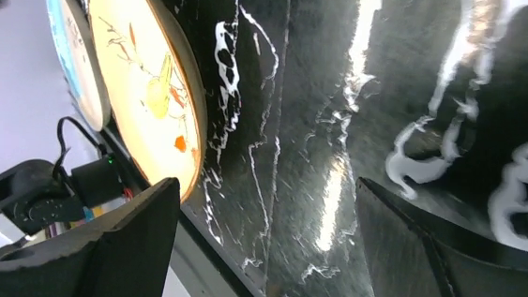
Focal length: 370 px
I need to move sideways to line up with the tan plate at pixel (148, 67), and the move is ten centimetres left.
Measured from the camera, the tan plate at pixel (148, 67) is thirty centimetres away.
